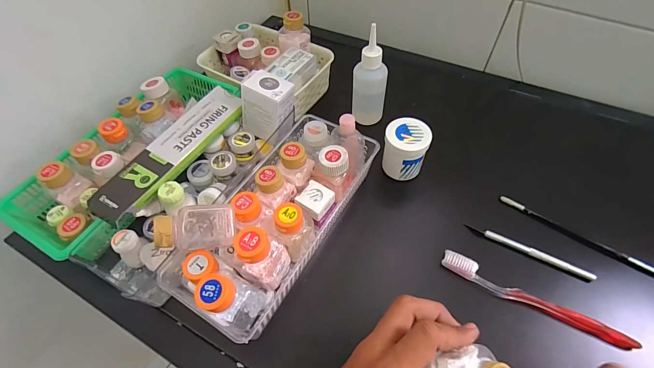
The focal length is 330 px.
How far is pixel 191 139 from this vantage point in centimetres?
38.8

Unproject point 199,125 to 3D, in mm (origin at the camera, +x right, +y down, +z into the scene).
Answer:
(-155, -71, 399)

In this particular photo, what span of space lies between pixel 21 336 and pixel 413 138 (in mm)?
736

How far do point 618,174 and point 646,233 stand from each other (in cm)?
8.0

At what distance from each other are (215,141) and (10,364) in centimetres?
57.2

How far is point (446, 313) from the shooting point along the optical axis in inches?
10.93

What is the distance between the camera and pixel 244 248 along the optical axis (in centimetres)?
28.7

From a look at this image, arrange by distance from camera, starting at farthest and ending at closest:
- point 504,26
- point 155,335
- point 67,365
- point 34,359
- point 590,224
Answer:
point 67,365 > point 34,359 > point 504,26 > point 590,224 > point 155,335

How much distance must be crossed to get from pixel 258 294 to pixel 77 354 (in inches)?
25.65

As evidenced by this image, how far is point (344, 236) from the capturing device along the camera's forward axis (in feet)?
1.693

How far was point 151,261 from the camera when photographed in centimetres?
35.7

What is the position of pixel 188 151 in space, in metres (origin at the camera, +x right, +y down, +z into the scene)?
(-0.162, -0.038, 0.383)

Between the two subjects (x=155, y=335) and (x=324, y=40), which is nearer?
(x=155, y=335)

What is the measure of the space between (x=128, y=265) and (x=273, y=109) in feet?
0.808

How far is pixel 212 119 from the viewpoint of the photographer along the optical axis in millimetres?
408

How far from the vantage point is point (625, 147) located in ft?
1.391

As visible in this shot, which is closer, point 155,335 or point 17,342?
point 155,335

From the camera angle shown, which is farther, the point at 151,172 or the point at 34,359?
the point at 34,359

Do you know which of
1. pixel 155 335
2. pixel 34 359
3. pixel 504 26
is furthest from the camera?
pixel 34 359

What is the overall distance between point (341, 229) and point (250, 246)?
243 mm

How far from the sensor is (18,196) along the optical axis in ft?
1.249

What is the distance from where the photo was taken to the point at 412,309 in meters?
0.272

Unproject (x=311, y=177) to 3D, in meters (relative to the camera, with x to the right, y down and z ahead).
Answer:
(-0.019, -0.008, 0.404)
